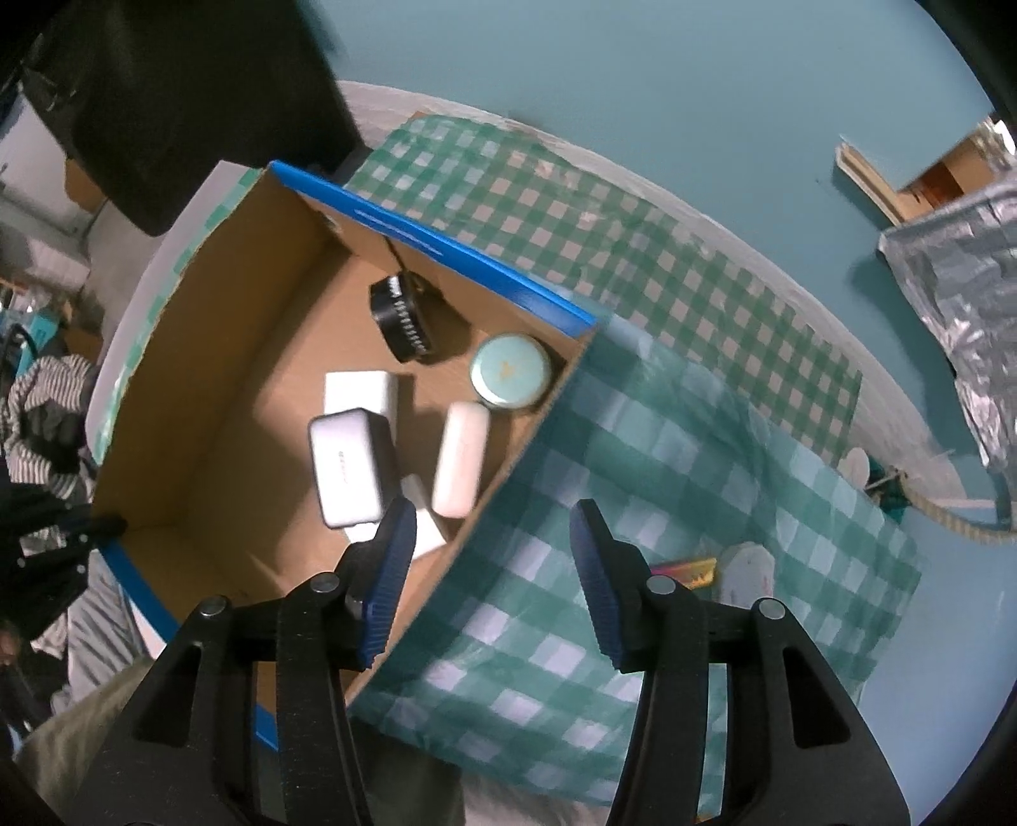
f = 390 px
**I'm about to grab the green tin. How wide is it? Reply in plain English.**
The estimated width of the green tin is 4.5 centimeters.

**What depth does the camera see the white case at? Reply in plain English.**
The camera is separated from the white case by 23.3 centimeters.

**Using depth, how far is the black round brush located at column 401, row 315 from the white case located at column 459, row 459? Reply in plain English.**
distance from the black round brush to the white case is roughly 9.3 centimeters

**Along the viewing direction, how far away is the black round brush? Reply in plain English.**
From the look of it, the black round brush is 22.2 centimeters from the camera.

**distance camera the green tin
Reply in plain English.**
The camera sees the green tin at a depth of 20.8 centimeters.

